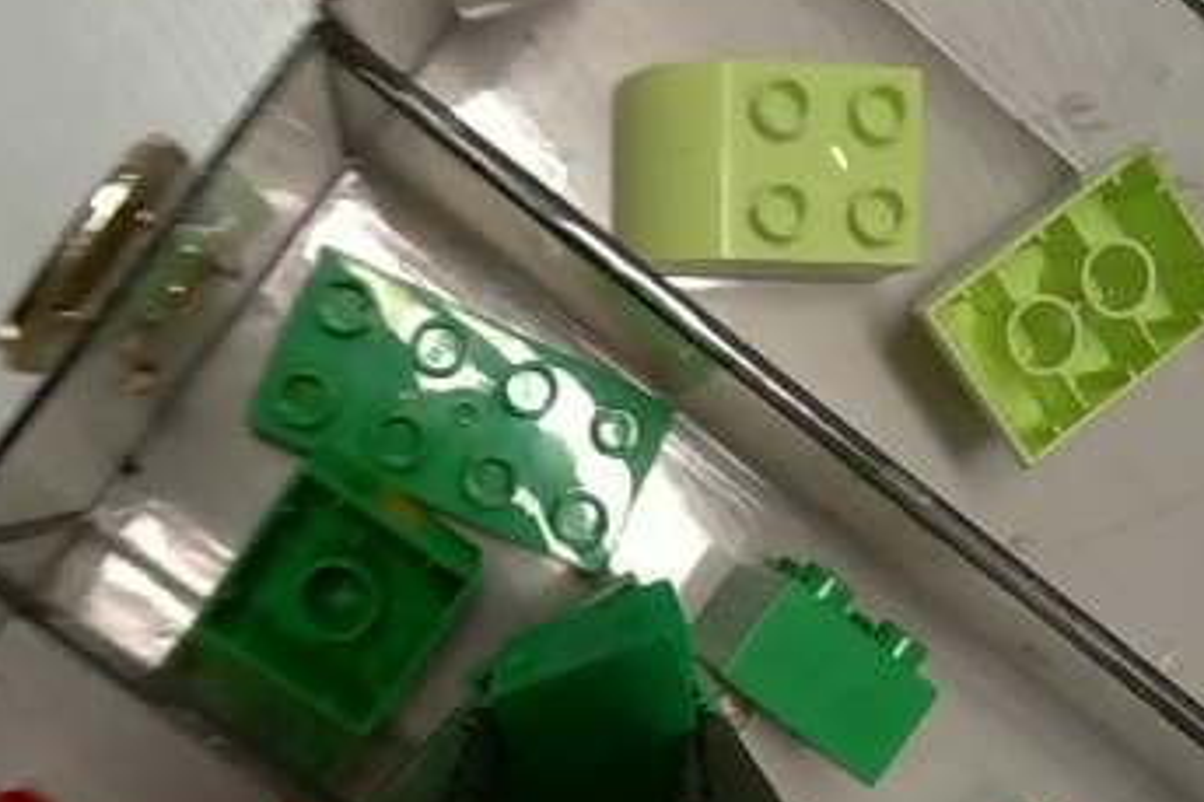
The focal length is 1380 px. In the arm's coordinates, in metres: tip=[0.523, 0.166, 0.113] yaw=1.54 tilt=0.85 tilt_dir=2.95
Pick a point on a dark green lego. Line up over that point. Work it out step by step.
Dark green lego: at (593, 744)
Going straight down, the gripper lands at: (594, 740)
Error right in the image ≈ -0.003 m
Error up in the image ≈ 0.003 m
Image right, in the arm's axes = (cos(yaw), sin(yaw)) = (cos(1.54), sin(1.54)) = (0.031, 1.000)
Image up, in the arm's axes = (-sin(yaw), cos(yaw)) = (-1.000, 0.031)
Move = error right * image right + error up * image up = -0.003 * (0.031, 1.000) + 0.003 * (-1.000, 0.031) = (-0.003, -0.003) m
Goal = tip + move = (0.523, 0.166) + (-0.003, -0.003) = (0.520, 0.163) m
Distance to move = sqrt((-0.003)^2 + (-0.003)^2) = 0.004 m
Lined up before moving (within 0.02 m)? 0.004 < 0.02, so yes
